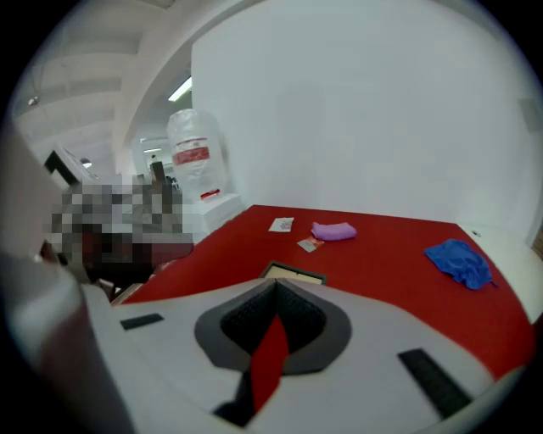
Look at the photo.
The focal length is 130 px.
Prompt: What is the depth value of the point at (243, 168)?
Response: Around 718 millimetres.

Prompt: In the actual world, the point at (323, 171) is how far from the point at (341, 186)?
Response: Around 105 millimetres.

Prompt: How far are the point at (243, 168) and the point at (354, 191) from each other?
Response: Around 600 millimetres.

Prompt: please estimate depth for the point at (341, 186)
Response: Around 536 millimetres.

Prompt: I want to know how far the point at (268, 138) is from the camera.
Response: Around 584 millimetres.

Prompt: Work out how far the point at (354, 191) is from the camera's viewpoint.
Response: Around 520 millimetres.

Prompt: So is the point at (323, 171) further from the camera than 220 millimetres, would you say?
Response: Yep.

